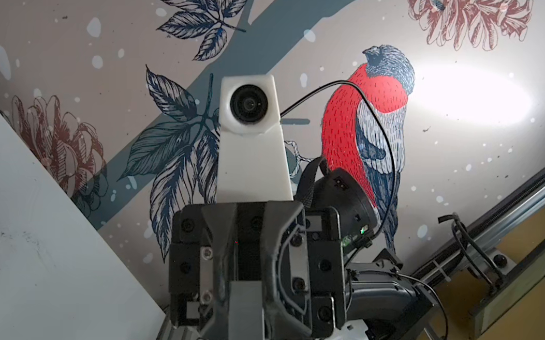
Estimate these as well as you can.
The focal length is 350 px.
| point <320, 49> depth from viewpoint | 66.0 cm. |
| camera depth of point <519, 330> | 89.4 cm. |
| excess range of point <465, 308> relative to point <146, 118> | 15.7 cm. |
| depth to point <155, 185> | 70.3 cm. |
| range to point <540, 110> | 72.5 cm. |
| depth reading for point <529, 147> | 74.4 cm. |
